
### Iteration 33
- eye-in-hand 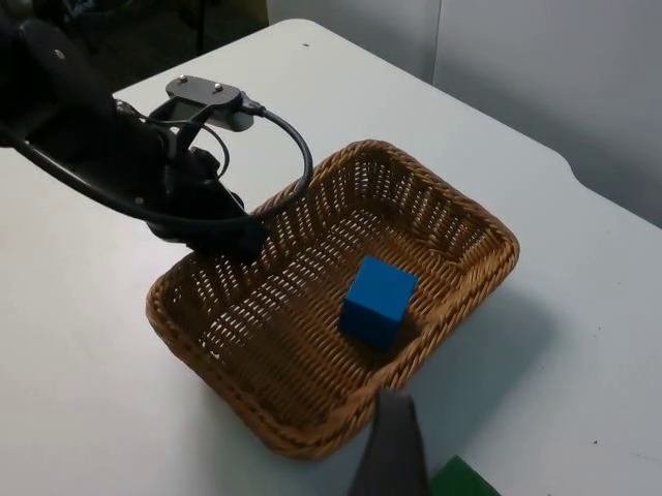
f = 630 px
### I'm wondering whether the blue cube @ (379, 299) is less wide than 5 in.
yes


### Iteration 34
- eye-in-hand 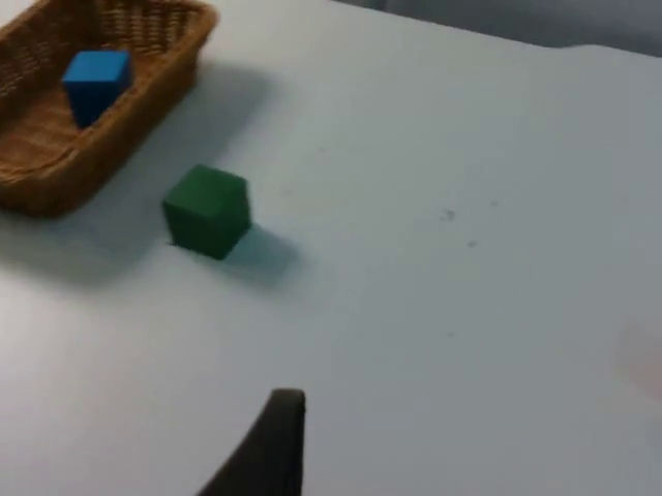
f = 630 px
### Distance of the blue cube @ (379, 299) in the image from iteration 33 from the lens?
Somewhere near 20.8 in.

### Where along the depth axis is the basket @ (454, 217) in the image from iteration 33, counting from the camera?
Approximately 24.1 in.

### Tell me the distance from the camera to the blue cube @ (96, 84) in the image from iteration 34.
Estimated at 22.7 in.

